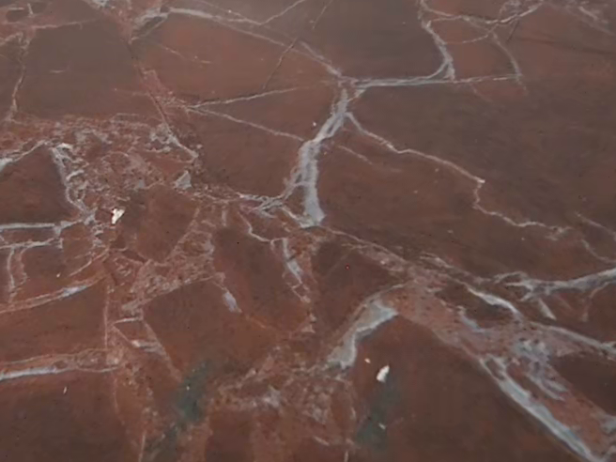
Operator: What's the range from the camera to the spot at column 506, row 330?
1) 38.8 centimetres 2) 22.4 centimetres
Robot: 2
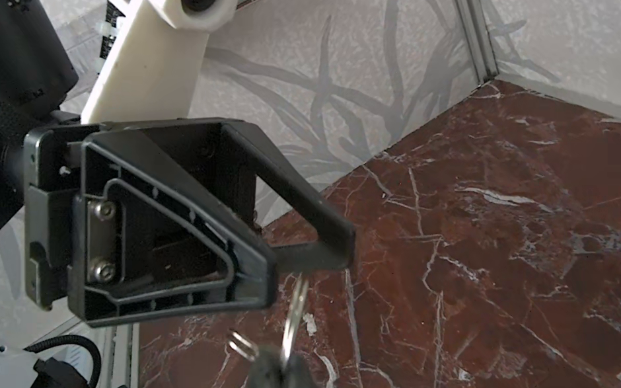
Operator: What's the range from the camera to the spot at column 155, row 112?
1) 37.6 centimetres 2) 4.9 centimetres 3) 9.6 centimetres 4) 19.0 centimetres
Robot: 4
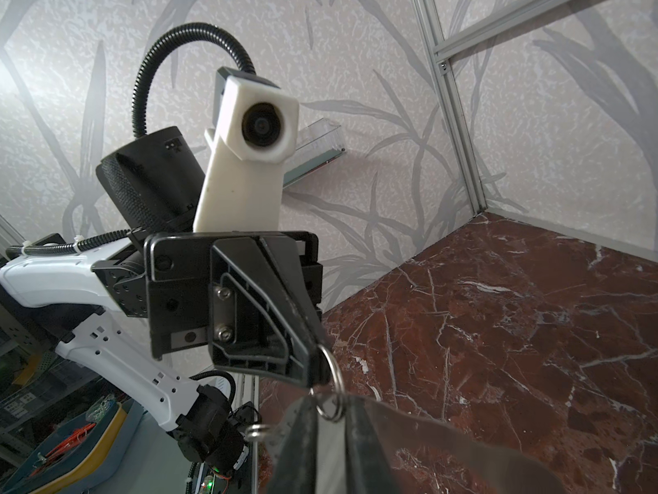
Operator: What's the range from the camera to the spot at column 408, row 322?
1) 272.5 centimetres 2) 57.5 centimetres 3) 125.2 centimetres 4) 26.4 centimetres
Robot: 2
